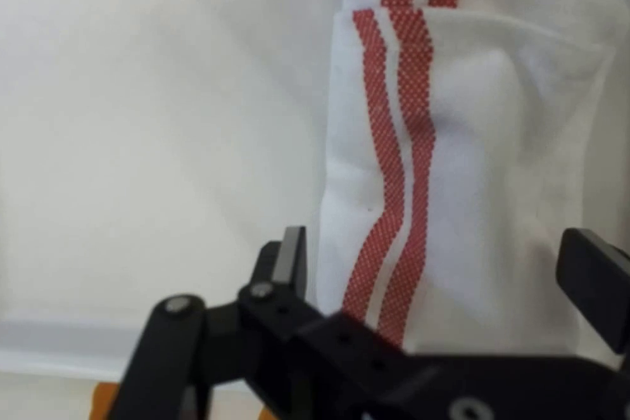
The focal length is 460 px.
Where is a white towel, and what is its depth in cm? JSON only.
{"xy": [473, 48], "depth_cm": 15.3}
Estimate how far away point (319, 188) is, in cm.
21.0
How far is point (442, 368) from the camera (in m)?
0.082
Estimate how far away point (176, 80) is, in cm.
20.8
